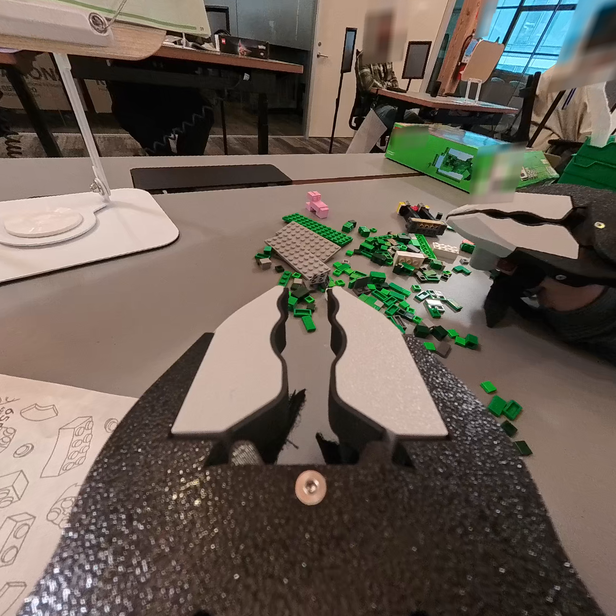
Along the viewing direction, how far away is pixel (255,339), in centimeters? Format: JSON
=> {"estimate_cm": 9.1}
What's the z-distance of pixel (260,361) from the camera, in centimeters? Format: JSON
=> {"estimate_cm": 8.3}
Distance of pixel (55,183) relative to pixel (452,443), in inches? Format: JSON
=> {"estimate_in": 20.8}
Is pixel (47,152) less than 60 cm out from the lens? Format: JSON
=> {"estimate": false}
